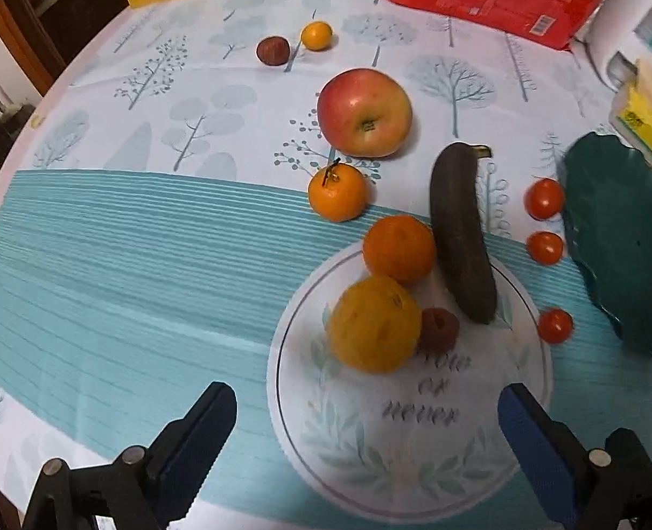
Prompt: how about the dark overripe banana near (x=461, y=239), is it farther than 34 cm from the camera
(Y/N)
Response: N.

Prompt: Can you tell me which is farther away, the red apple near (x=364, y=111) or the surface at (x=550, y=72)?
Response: The surface at (x=550, y=72).

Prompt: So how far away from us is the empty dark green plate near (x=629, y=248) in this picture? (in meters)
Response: 0.224 m.

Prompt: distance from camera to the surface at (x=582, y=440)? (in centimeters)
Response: 17.9 cm.

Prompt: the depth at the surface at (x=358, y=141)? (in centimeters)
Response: 22.1 cm.

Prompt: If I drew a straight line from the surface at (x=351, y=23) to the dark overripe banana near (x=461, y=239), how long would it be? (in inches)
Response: 12.0 in.

